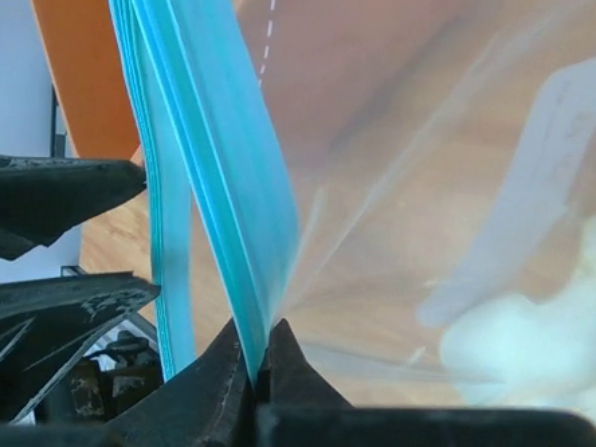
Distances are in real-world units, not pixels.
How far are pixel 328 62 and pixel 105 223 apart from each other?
0.42 m

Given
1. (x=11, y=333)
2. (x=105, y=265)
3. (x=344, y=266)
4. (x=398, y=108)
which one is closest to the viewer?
(x=11, y=333)

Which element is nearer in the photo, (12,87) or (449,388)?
(449,388)

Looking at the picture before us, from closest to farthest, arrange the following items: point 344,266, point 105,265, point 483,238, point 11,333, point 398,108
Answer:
point 11,333
point 483,238
point 398,108
point 344,266
point 105,265

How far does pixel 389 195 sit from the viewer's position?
1.303ft

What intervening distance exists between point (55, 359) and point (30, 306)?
1.40 inches

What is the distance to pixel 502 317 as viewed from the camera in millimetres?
337

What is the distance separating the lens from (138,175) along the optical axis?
20.0 cm

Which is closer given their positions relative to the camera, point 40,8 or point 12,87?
point 40,8

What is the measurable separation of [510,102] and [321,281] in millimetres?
189

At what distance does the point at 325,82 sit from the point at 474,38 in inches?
4.66

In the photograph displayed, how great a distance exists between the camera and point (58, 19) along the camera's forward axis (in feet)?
1.41

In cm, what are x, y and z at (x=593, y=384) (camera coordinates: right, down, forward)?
(15.5, 8.4, 29.9)

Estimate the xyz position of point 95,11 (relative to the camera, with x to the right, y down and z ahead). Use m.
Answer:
(-0.155, -0.161, 0.443)

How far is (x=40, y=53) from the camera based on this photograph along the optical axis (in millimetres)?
750

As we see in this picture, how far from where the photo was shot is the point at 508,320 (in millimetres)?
334

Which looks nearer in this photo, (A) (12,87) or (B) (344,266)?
(B) (344,266)

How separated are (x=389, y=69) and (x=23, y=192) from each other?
0.27 metres

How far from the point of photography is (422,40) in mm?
375

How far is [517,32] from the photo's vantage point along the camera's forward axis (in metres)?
0.33

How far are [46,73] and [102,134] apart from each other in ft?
1.46

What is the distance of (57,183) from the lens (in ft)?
0.63

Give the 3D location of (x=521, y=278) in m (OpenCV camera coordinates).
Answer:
(0.127, 0.032, 0.328)
